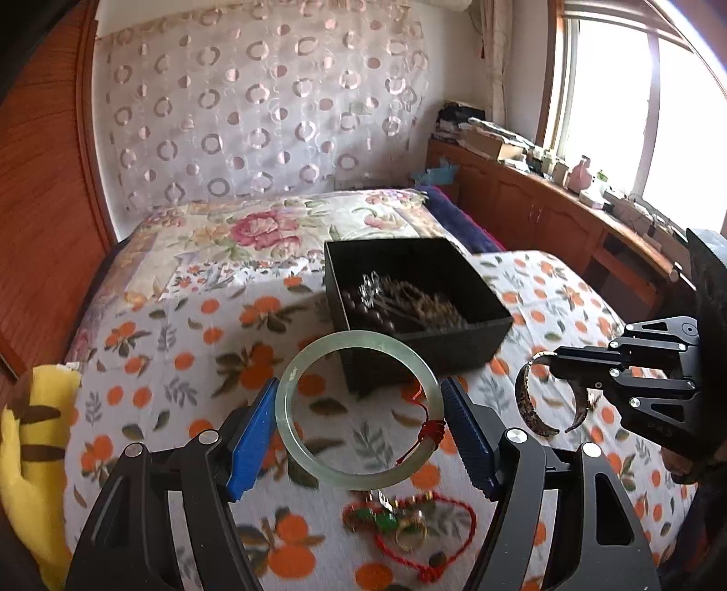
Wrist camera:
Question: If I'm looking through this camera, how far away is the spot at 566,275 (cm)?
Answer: 36.3 cm

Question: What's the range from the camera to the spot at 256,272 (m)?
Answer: 0.656 m

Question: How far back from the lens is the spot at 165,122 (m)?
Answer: 1.149 m

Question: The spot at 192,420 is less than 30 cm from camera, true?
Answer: yes

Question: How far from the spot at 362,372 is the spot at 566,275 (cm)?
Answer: 38.6 cm

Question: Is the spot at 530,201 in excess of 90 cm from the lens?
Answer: yes

